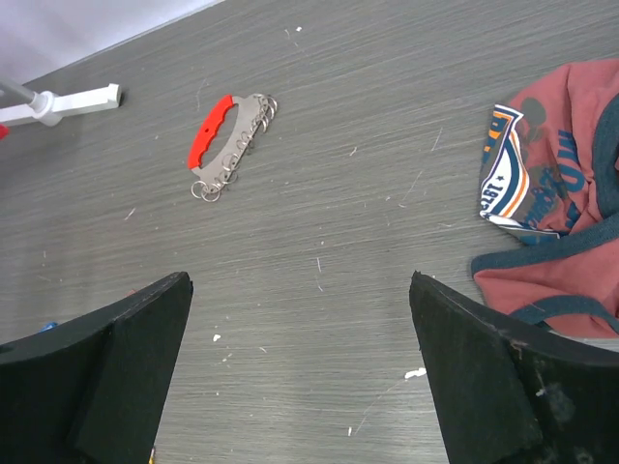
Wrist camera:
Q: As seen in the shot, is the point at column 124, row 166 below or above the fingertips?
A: above
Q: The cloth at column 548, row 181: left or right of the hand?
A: right
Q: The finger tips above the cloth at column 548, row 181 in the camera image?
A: no
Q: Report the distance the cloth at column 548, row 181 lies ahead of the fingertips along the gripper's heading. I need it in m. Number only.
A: 0.167
